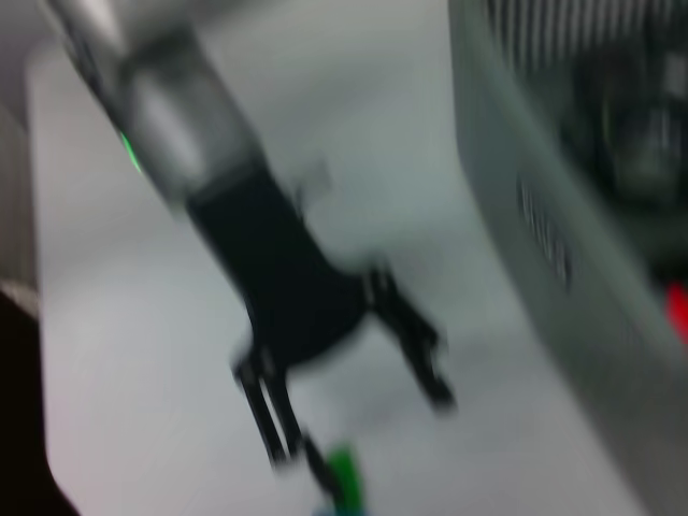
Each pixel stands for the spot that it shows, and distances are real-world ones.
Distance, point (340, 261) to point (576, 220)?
Best guess: 199 millimeters.
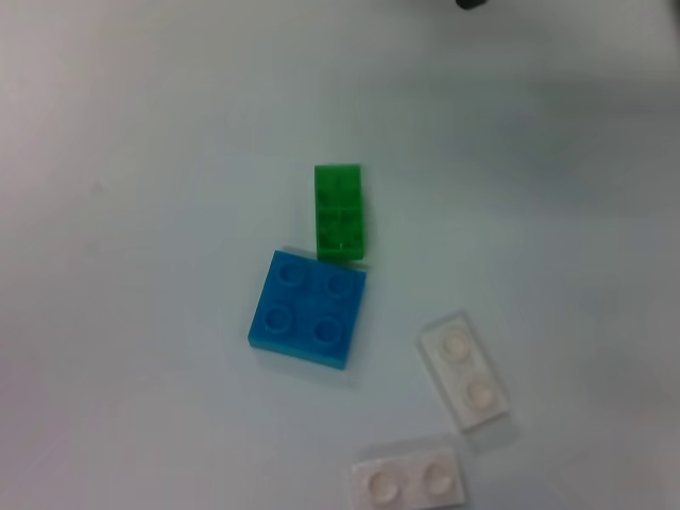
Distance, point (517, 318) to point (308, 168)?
Best guess: 88 millimeters.
